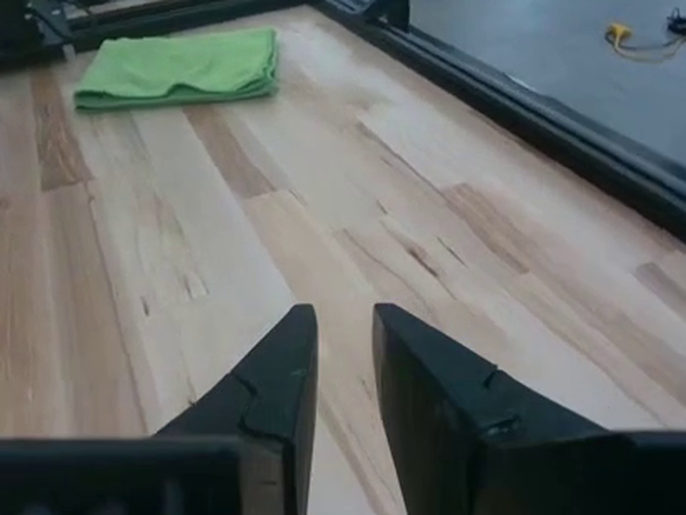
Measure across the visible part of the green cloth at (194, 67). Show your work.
True size ≈ 19.3 cm
Edge pixels: (82, 77), (275, 61)
Apparent size = √((275 − 82)² + (77 − 61)²) = 194 px
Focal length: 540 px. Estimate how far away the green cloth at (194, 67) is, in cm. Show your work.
Distance from the camera = focal length × true size / apparent size = 540 × 19.3 / 194 = 53.7 cm
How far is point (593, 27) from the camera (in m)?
2.759
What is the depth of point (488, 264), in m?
0.322
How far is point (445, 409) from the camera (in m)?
0.067
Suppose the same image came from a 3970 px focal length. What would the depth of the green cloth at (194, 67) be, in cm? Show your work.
Distance from the camera = focal length × true size / apparent size = 3970 × 19.3 / 194 = 395.0 cm
